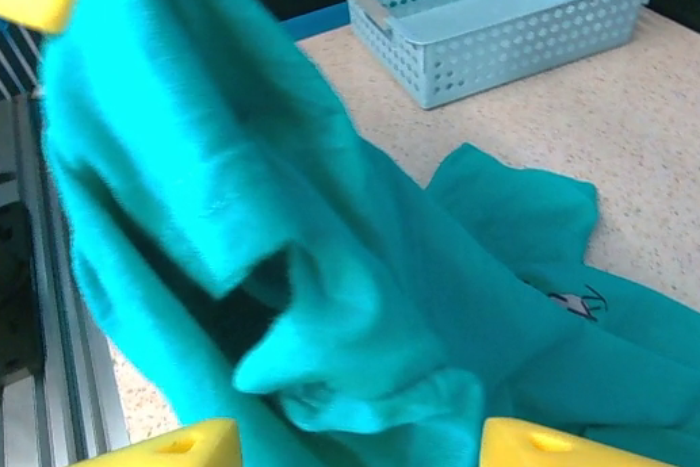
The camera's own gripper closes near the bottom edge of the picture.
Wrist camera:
Prompt: Up-down offset from the TCP line to the cloth at (316,299), per the wrist camera? [inches] Round it.
Response: up by 1

Prompt: Please report the distance between the lens and the cloth at (316,299). [inches] Round it. Just the number.
Response: 4

